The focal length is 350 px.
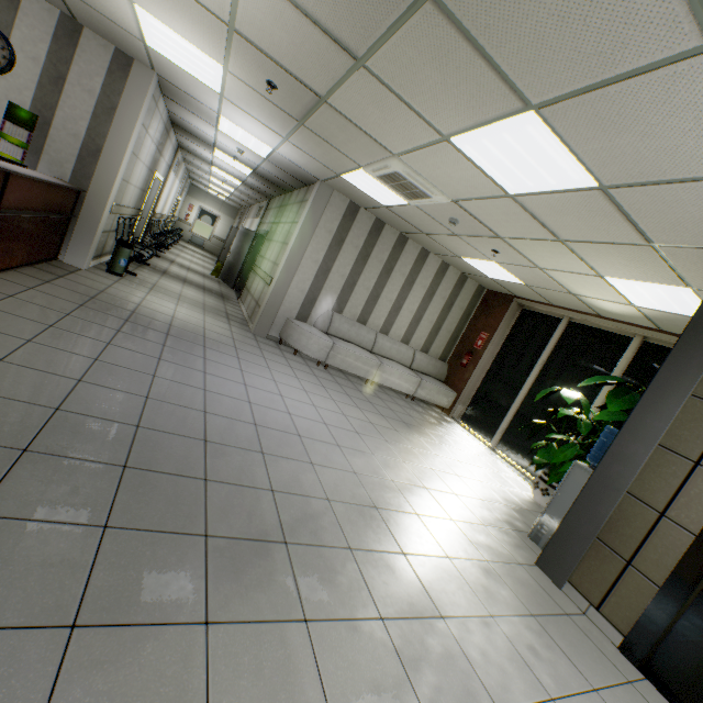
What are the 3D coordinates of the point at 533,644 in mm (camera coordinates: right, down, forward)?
(1255, 2020, 2426)

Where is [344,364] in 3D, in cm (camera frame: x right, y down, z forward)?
(-15, 26, 727)

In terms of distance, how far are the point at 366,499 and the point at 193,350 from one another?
3013 millimetres

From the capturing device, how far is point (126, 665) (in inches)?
51.1

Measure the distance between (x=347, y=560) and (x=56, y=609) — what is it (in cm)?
154

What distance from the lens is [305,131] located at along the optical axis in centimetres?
478

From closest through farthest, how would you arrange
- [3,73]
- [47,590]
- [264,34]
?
[47,590] → [264,34] → [3,73]

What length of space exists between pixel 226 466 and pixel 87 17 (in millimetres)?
6134

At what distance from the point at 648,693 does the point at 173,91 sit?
9.13 metres

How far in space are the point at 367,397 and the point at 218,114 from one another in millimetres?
5572

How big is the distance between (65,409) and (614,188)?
14.7 ft

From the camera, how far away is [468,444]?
6961mm

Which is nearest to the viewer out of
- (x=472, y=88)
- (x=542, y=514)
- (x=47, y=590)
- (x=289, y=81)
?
(x=47, y=590)

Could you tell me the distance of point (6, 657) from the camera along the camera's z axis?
1.17m

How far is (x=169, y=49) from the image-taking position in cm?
437

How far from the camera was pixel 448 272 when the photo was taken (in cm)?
855

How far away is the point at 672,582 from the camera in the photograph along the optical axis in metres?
2.70

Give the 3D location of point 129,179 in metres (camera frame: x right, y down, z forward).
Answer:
(-4.11, -3.18, 6.50)

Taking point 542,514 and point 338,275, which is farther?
point 338,275

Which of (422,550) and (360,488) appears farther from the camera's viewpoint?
(360,488)

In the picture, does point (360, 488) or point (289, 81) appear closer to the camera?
point (360, 488)

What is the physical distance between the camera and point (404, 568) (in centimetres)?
254

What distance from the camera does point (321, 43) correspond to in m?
2.86
